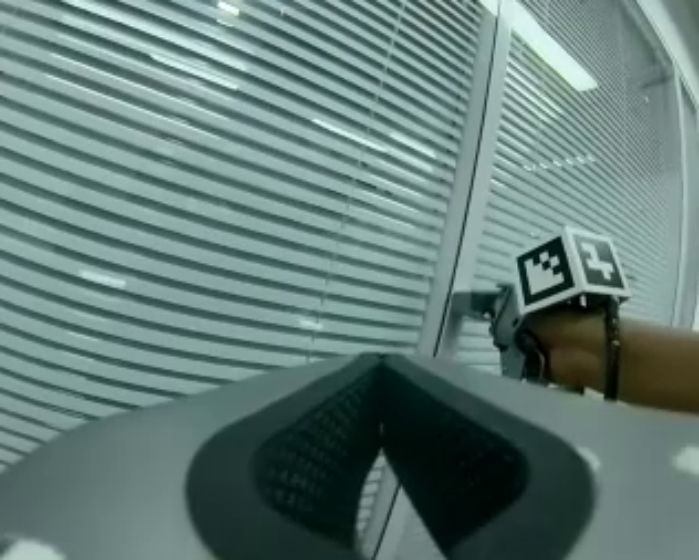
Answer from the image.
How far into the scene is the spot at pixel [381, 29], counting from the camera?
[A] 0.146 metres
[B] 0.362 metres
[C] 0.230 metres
B
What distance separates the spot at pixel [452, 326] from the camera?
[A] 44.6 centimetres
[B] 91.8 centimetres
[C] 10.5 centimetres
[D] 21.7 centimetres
A
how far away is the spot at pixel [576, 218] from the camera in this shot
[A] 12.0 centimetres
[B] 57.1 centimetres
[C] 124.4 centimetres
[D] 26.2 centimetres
B
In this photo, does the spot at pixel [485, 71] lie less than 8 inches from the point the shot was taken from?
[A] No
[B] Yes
A
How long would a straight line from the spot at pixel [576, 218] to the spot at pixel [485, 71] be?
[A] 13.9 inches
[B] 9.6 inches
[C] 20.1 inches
A
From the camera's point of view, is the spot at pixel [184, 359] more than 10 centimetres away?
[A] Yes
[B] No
A
